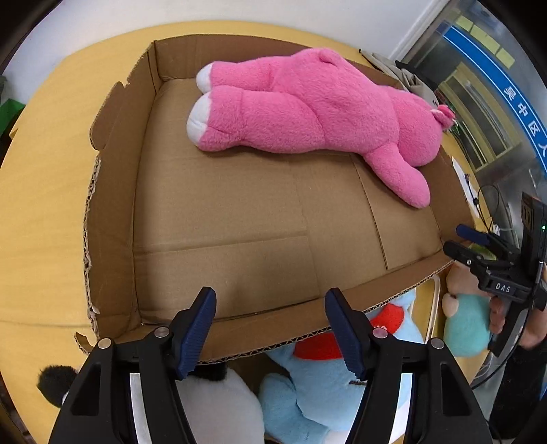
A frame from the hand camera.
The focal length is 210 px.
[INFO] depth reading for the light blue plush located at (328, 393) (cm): 11
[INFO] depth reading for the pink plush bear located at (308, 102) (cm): 18
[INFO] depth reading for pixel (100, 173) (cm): 12
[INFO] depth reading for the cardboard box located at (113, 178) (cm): 14
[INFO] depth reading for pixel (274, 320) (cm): 15
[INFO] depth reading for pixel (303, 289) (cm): 21
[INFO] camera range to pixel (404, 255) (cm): 25
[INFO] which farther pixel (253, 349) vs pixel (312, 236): pixel (312, 236)
